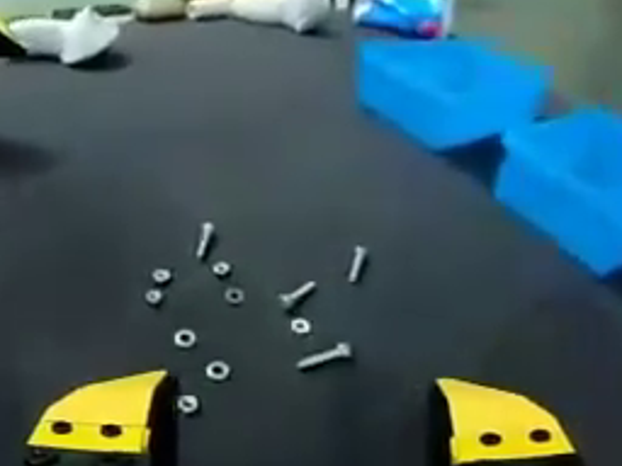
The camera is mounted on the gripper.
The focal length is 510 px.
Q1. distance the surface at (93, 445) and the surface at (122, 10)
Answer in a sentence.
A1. The direct distance between the surface at (93, 445) and the surface at (122, 10) works out to 643 mm.

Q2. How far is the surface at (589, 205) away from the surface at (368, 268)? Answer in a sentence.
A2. The straight-line distance between the surface at (589, 205) and the surface at (368, 268) is 146 mm.

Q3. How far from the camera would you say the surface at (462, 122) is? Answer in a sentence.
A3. In camera coordinates, the surface at (462, 122) has a depth of 400 mm.

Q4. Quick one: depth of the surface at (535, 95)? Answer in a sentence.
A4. The z-distance from the camera to the surface at (535, 95) is 456 mm.

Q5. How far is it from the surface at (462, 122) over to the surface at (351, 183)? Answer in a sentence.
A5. In the real scene, the surface at (462, 122) and the surface at (351, 183) are separated by 118 mm, point to point.

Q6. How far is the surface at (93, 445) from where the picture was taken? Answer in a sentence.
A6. Measured from the camera, the surface at (93, 445) is 79 mm away.

